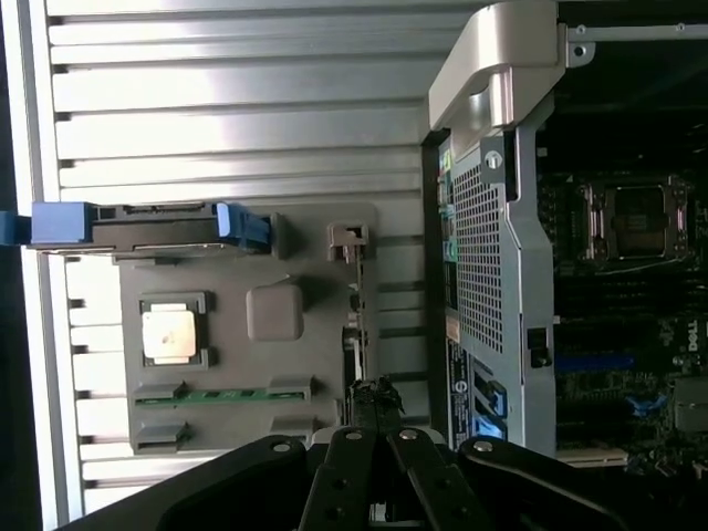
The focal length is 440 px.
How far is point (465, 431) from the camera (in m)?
0.370
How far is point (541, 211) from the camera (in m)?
0.361
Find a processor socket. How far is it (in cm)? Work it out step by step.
Pixel: (635, 218)
Edge pixels: (586, 219), (686, 216)
Size in pixels = sqrt((686 - 586)^2 + (219 - 216)^2) = 100 px
Real size: about 8.6 cm
Distance from the camera = focal length * real size / size in pixels = 440 * 8.6 / 100 = 37.8 cm
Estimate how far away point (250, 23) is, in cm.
36.8
